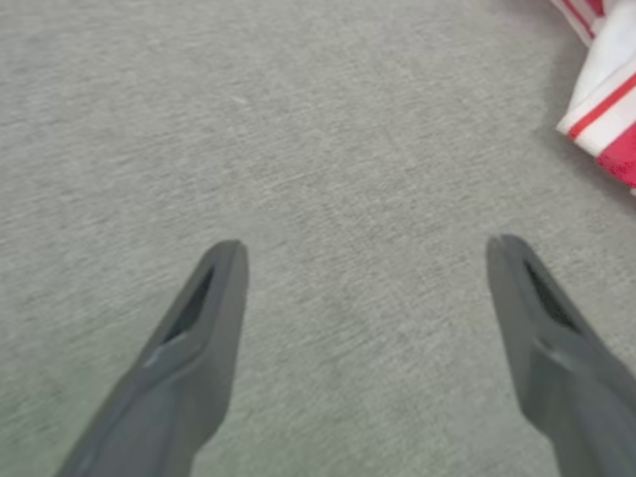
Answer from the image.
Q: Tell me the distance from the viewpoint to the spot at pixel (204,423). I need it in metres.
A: 0.086 m
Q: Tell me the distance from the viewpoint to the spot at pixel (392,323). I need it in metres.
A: 0.177 m
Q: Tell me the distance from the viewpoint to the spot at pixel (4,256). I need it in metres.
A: 0.176 m
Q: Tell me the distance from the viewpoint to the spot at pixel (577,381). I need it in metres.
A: 0.075 m
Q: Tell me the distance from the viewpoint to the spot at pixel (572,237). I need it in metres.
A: 0.201 m
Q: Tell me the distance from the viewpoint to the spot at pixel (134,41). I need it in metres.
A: 0.227 m
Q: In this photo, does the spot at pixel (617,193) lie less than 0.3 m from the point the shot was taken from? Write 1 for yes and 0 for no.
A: 1
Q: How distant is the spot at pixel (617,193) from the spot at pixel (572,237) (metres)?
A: 0.031 m
